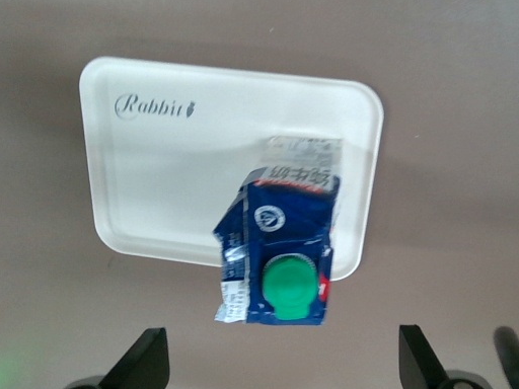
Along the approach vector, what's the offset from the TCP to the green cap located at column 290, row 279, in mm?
57 mm
